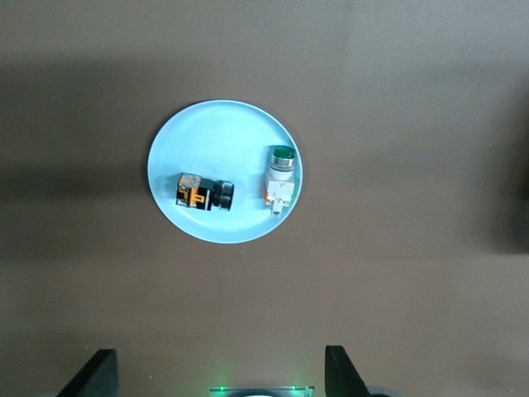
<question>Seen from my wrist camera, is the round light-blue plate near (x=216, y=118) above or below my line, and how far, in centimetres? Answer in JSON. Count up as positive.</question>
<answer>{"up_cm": 15.9}</answer>
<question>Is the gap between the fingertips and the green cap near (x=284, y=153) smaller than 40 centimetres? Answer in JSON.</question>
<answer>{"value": true}</answer>
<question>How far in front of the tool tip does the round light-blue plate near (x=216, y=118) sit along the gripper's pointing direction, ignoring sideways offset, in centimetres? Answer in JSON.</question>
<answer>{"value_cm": 25.2}</answer>
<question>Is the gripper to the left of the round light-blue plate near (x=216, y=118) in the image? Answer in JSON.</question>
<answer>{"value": false}</answer>
